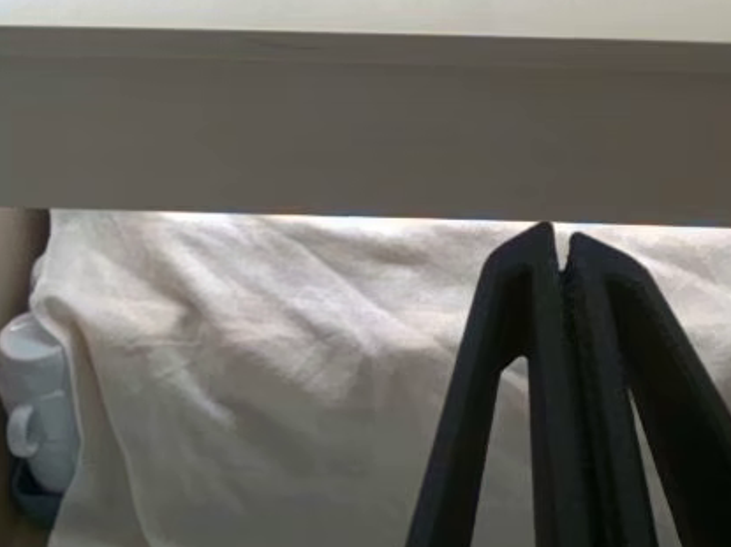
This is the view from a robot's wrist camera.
Q1. Give me the range from the camera to the surface at (171, 440). Report lengths in centimeters.
A1. Roughly 84.1cm.

Q2. What depth does the camera see the cloth-draped shelf located at (346, 445) at? Report lengths in centimeters.
A2. I'd say 83.1cm.

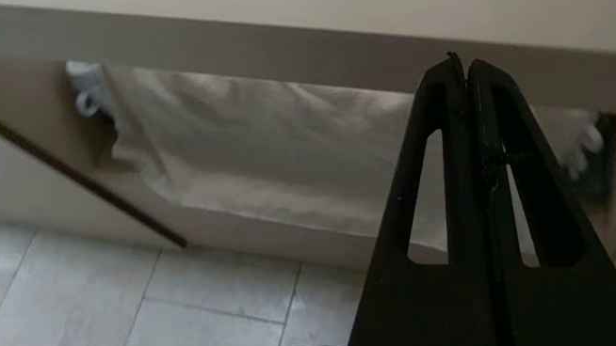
Q3. Give me the range from the camera to the surface at (199, 35). Report lengths in centimeters.
A3. Roughly 49.3cm.

Q4. What depth does the camera see the surface at (505, 34) at? Report lengths in centimeters.
A4. I'd say 39.4cm.

